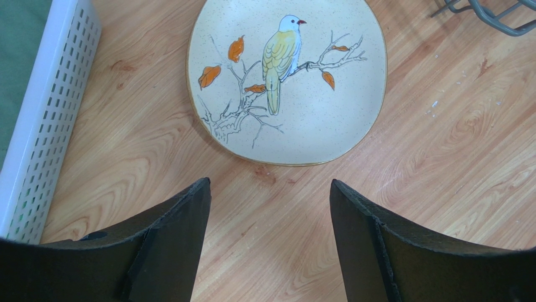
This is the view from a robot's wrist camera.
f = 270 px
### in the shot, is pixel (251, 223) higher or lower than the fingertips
lower

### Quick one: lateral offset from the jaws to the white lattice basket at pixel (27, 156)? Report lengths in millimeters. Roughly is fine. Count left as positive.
157

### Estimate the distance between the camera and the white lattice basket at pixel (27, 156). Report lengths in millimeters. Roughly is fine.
173

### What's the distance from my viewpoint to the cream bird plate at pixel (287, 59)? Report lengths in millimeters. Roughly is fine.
281

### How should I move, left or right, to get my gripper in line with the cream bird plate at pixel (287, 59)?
right

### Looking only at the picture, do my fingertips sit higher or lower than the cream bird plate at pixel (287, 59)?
lower

